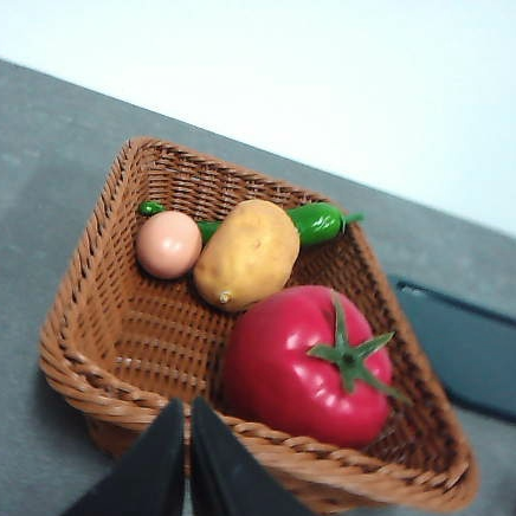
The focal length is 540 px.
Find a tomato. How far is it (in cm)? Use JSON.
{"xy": [305, 363], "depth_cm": 24.0}
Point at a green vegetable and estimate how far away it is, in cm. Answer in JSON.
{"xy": [318, 221], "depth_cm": 41.0}
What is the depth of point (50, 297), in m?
0.328
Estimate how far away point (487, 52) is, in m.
0.675
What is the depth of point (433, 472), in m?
0.225
